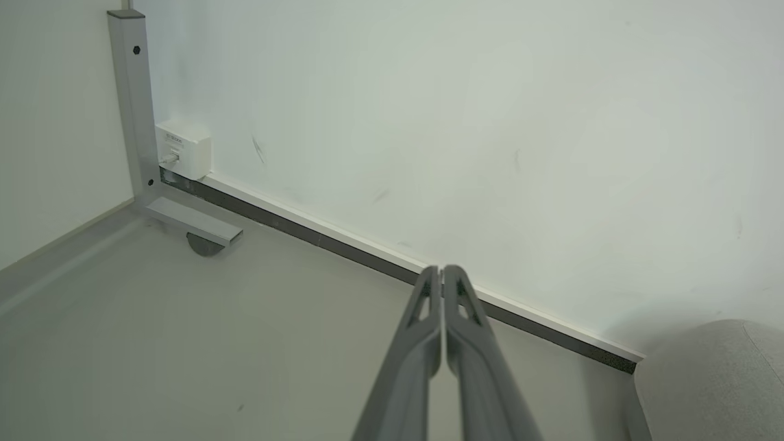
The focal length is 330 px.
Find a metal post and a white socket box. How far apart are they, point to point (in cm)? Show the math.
Metal post: pixel (132, 104), depth ≈ 47.2 cm
White socket box: pixel (183, 149), depth ≈ 63.1 cm
Difference across the image ≈ 4.4 cm
Depth difference = 63.1 − 47.2 = 15.9 cm
Straight-line distance = √(difference across the image² + depth difference²) = √(4.4² + 15.9²) = 16.5 cm
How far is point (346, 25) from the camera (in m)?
0.51
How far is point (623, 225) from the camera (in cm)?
62.7
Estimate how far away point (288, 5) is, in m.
0.51
